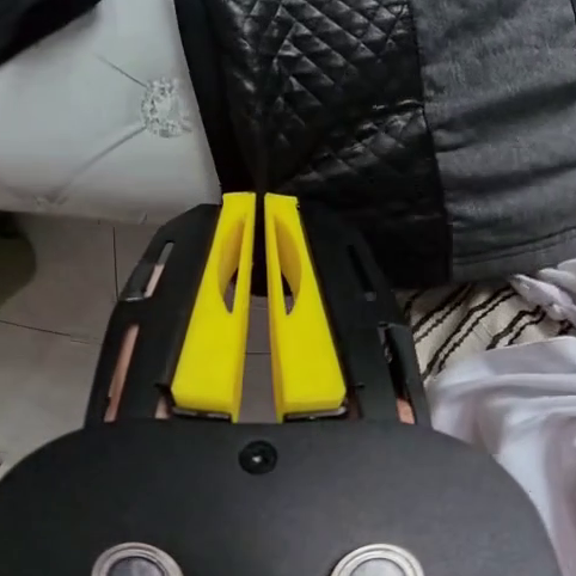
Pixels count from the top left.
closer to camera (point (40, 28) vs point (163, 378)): point (163, 378)
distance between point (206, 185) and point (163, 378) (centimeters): 13.1
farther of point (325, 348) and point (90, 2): point (90, 2)
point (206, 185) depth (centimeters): 17.4
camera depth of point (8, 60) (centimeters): 12.3
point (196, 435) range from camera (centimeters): 5.6
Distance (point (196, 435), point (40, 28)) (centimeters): 21.1
